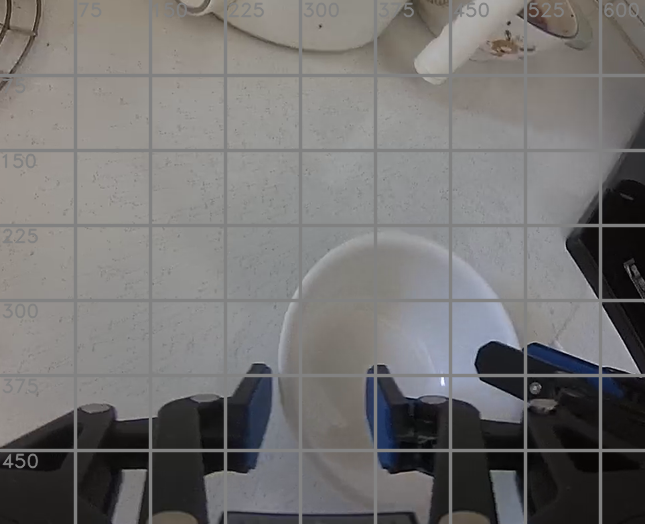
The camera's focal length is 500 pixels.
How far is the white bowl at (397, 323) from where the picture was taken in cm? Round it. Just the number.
22
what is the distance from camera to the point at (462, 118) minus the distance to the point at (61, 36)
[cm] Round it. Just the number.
11
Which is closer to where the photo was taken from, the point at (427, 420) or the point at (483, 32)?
point at (427, 420)
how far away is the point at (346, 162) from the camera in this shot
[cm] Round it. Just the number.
28
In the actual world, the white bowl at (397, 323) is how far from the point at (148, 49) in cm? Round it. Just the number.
20
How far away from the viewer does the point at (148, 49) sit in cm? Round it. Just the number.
25
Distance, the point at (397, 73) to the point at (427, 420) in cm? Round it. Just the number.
27
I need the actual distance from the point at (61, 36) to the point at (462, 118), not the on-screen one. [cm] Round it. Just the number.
27
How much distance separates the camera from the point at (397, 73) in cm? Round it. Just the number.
33
